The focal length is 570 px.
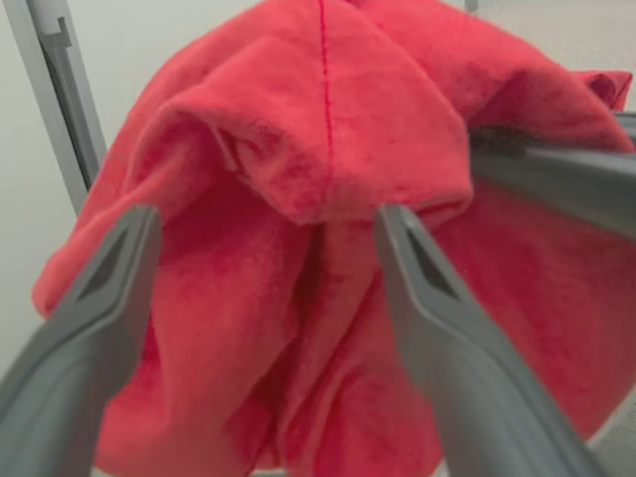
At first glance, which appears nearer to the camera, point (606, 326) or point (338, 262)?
point (338, 262)

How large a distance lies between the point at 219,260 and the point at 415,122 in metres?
0.051

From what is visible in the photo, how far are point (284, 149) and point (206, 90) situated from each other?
0.063ft

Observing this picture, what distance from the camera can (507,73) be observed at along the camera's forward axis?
125mm

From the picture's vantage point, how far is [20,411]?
67 mm

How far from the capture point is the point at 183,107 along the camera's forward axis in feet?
0.345

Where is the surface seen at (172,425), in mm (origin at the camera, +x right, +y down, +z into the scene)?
(-33, 42, 130)

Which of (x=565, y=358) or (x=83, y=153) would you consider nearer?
(x=565, y=358)

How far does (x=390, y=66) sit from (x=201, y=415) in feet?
0.284

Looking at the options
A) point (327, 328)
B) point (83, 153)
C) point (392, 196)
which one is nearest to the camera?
point (392, 196)

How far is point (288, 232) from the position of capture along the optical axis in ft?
0.406

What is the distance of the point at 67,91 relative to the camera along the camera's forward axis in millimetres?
634

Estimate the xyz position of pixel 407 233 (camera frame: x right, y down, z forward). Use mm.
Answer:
(14, -1, 90)

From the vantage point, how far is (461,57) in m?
0.122

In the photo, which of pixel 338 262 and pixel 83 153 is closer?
pixel 338 262

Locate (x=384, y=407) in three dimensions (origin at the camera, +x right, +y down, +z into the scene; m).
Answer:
(0.016, 0.041, 0.145)

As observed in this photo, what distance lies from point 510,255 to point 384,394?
0.049 metres

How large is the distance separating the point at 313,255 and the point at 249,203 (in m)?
0.019

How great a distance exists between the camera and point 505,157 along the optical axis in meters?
0.141

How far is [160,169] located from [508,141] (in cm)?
8.6

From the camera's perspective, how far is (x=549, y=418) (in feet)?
0.209

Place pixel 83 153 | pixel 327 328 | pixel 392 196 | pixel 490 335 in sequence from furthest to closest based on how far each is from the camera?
pixel 83 153
pixel 327 328
pixel 392 196
pixel 490 335

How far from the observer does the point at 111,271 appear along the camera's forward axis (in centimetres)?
9.0
